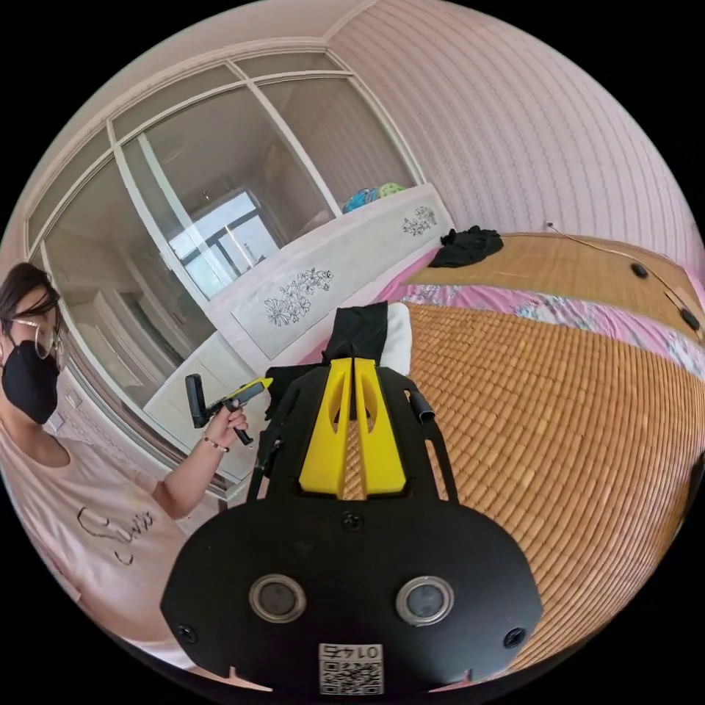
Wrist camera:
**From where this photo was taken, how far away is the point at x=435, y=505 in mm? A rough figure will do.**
46

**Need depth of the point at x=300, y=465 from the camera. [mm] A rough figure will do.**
62

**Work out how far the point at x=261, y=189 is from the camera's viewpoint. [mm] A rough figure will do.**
945

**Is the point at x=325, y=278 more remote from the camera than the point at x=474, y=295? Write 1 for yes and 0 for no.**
1

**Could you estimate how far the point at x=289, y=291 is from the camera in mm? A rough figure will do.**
1033

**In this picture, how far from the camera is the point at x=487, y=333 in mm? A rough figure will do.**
645

